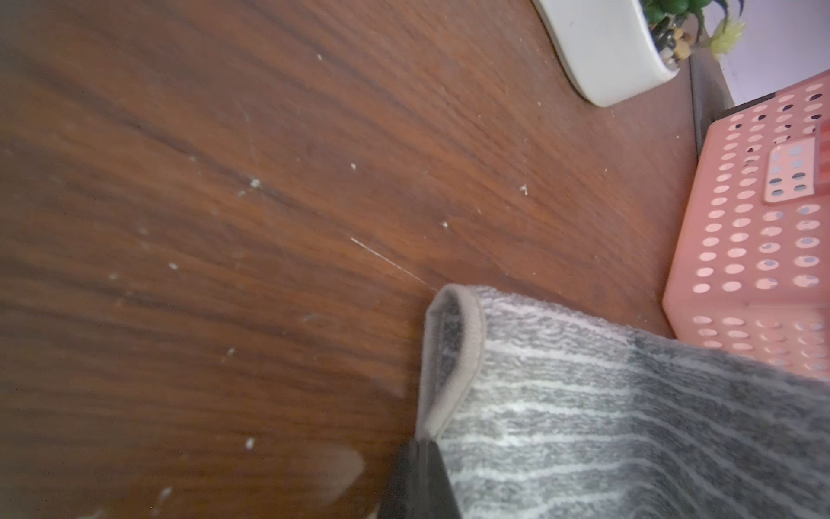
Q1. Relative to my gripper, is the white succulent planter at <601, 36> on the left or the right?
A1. right

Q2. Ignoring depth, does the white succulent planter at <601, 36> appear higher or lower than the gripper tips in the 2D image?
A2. The white succulent planter at <601, 36> is higher in the 2D image.

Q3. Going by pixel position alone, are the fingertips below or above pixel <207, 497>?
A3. The fingertips appear above pixel <207, 497> in the 2D image.

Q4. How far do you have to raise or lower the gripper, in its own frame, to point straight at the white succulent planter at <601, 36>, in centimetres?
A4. Around 12.5 cm up, I think.

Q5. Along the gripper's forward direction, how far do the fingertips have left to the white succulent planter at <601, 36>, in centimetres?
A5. About 12.1 cm, forward only.

